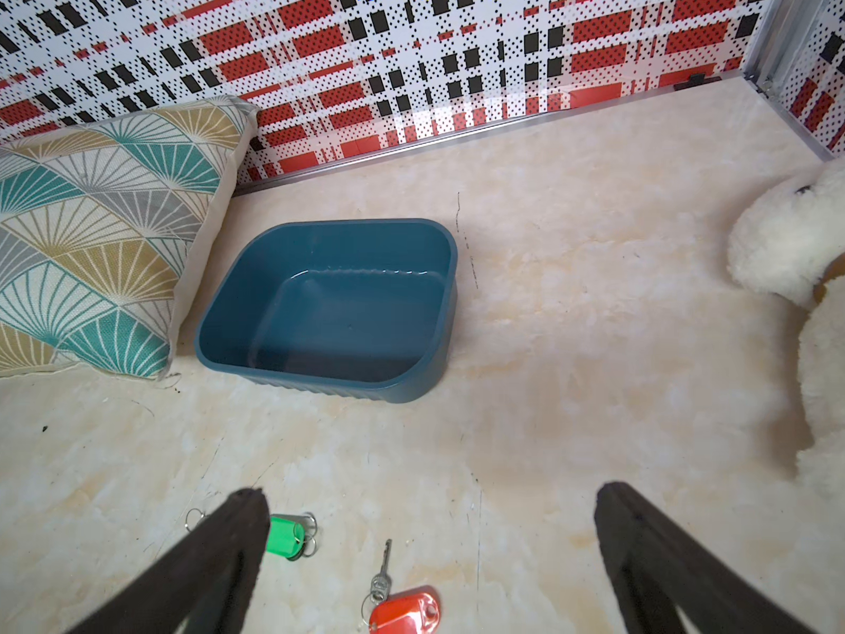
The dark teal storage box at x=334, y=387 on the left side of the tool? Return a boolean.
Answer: True
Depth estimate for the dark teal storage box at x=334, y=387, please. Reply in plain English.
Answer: Close to 27.4 cm.
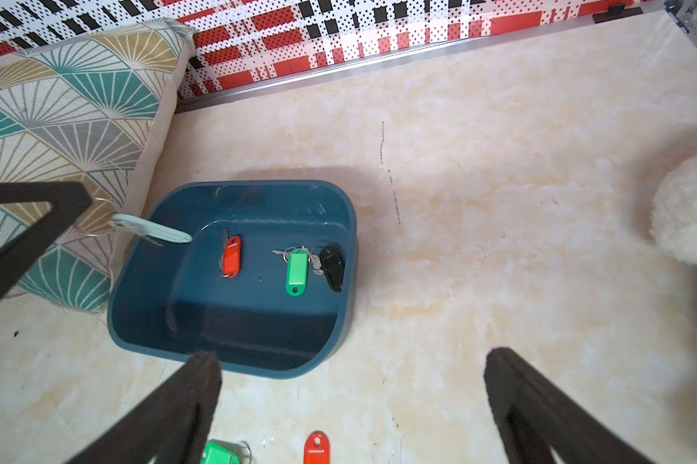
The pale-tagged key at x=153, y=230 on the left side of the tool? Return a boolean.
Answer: True
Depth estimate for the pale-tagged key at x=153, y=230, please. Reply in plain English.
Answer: Close to 28.8 cm.
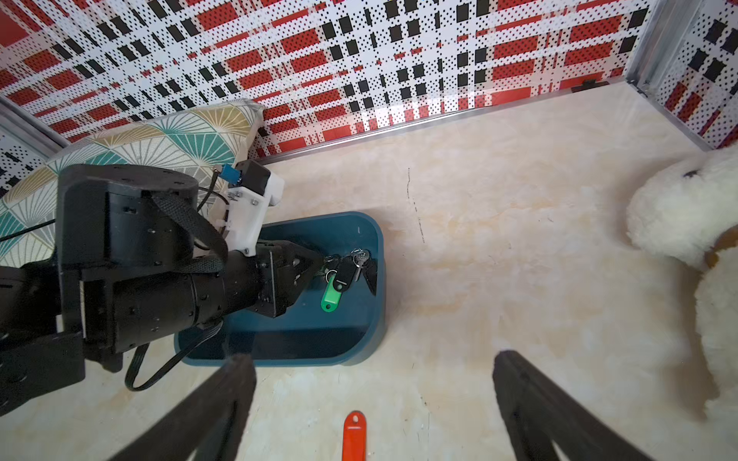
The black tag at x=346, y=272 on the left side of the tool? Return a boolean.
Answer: True
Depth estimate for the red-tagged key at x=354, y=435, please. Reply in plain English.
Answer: Close to 24.7 cm.
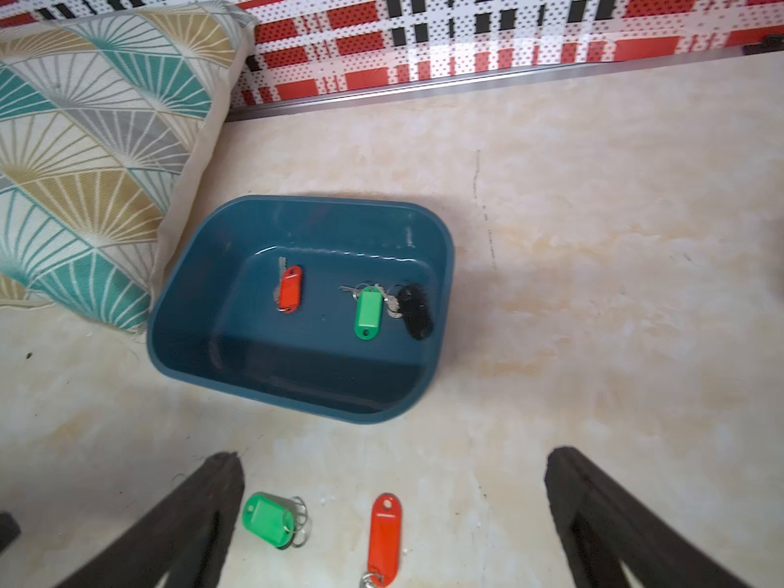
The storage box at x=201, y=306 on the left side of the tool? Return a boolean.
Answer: True
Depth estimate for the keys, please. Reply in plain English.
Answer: Close to 30.5 cm.
